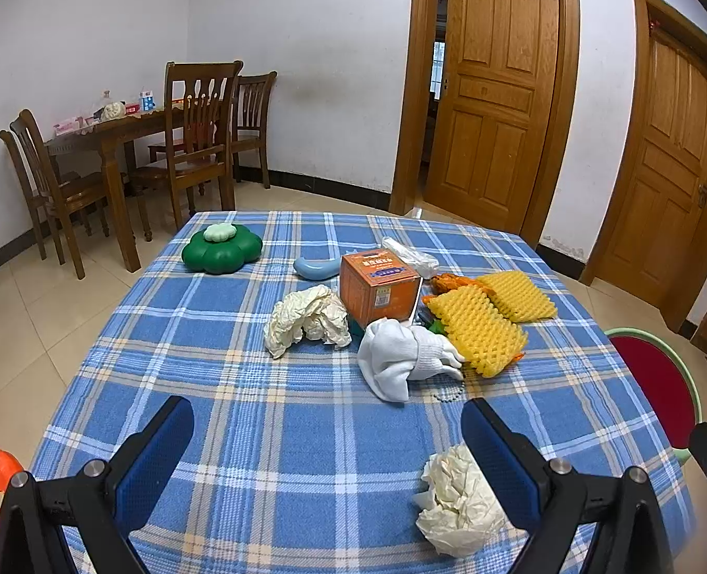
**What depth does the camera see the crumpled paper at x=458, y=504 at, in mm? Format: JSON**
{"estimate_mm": 125}

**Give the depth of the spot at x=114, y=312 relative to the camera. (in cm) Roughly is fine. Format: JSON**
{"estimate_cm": 26}

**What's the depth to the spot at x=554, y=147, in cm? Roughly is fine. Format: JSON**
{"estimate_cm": 141}

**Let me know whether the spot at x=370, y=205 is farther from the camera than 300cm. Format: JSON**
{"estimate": false}

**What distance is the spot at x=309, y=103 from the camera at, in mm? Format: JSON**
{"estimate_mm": 1921}

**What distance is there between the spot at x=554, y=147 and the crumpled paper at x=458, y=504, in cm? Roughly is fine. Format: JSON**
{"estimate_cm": 190}

